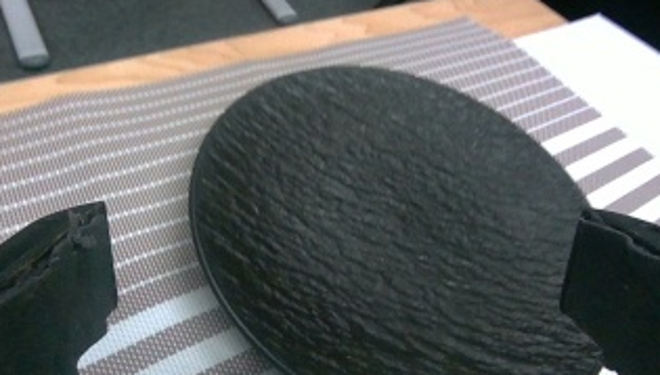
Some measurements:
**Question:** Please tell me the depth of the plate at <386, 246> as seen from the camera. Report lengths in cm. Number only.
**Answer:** 22.3

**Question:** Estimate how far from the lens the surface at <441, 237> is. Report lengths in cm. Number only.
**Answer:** 23.5

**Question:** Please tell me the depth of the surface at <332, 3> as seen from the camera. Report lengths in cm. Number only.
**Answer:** 161.6

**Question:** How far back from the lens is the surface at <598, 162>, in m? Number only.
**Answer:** 0.321

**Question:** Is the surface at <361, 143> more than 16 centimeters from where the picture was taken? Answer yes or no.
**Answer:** Yes.

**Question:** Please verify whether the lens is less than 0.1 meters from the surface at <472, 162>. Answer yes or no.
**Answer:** No.

